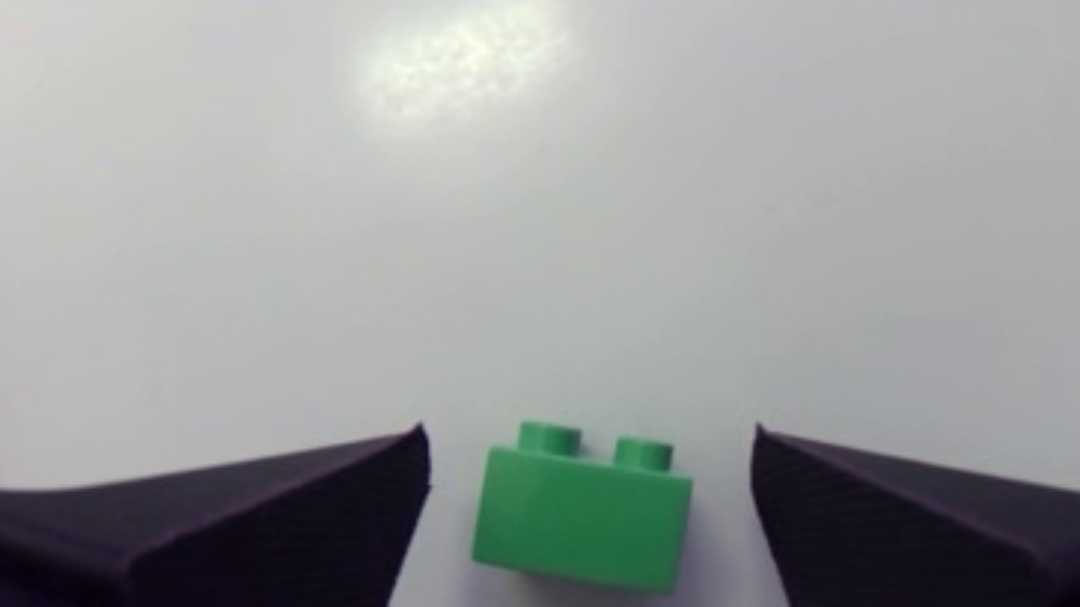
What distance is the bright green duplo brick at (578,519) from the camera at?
98mm
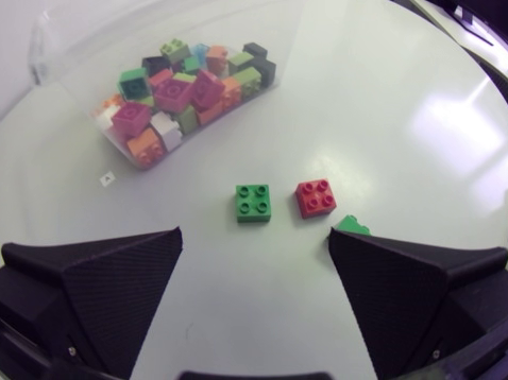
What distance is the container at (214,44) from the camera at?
186mm
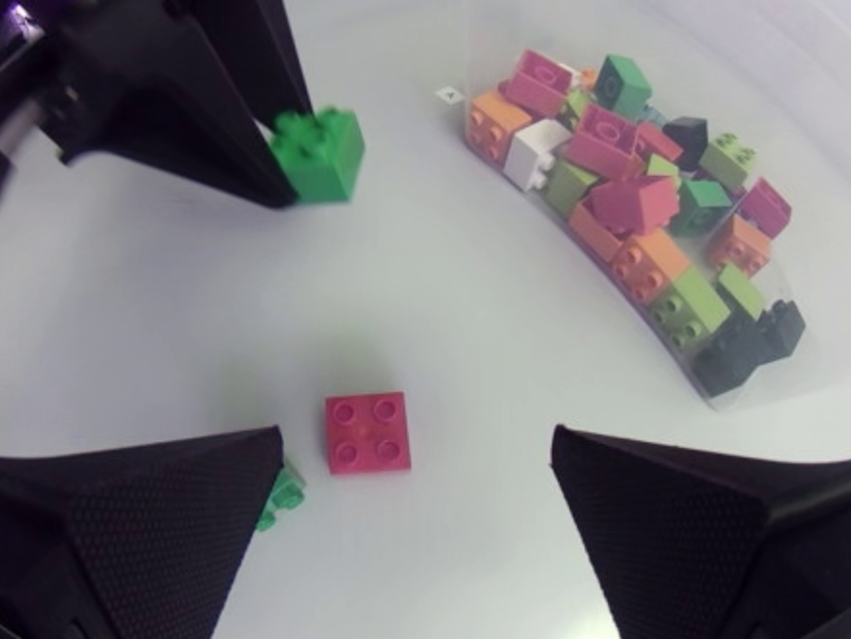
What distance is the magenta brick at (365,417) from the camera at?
169mm
